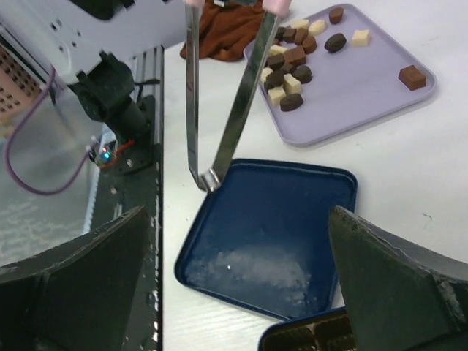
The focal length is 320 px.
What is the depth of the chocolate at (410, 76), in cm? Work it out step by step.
Actual size ~ 3.5 cm
Opposite edges: (403, 69), (421, 87)
Size in the image = sqrt((421 - 403)**2 + (87 - 69)**2) = 25 px
Distance from the camera = focal length * actual size / size in the image = 320 * 3.5 / 25 = 44.8 cm
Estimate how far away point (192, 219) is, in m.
0.426
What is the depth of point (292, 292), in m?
0.323
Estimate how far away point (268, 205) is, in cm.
39.6
